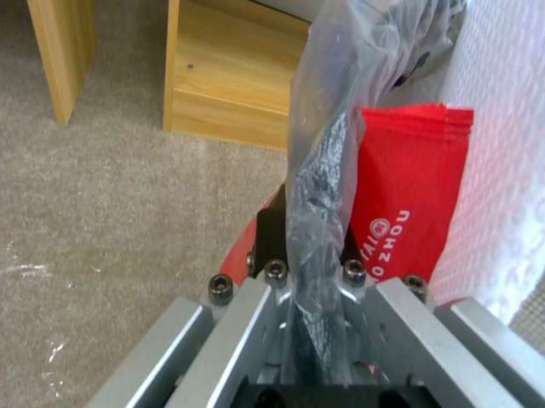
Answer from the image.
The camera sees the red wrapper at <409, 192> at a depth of 12.3 centimeters.
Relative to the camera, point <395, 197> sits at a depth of 12.5 centimeters.
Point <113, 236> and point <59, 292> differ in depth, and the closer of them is point <59, 292>.
